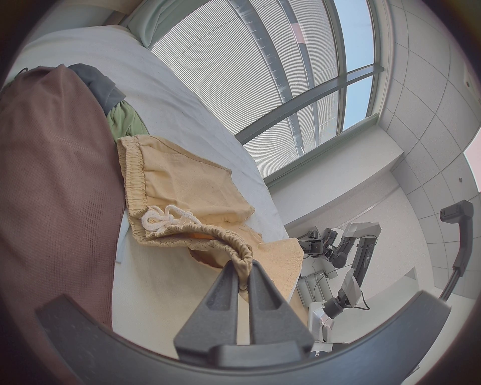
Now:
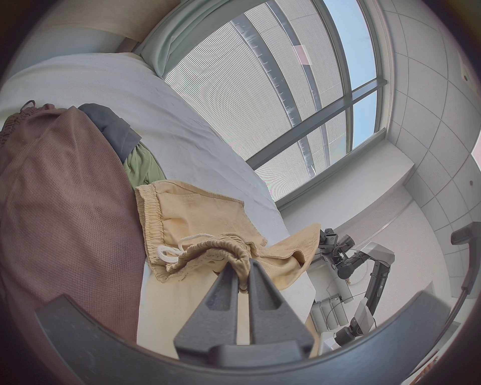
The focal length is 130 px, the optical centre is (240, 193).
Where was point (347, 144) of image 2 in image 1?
[337, 126]
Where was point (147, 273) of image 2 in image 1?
[125, 225]
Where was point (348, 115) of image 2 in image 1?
[340, 96]
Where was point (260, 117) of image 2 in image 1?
[250, 91]
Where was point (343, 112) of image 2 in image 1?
[336, 92]
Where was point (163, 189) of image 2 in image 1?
[146, 141]
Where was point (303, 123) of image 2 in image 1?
[294, 100]
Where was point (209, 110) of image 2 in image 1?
[197, 82]
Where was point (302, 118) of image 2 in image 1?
[294, 96]
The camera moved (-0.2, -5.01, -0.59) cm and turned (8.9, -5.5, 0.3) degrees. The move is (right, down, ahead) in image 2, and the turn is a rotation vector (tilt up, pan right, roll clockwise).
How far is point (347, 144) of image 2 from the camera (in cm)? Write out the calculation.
Match in image 1: (337, 126)
Lens distortion: too large to triangulate
Depth ≈ 177.1 cm
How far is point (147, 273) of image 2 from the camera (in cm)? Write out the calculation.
Match in image 1: (125, 225)
Lens distortion: too large to triangulate
Depth ≈ 13.8 cm
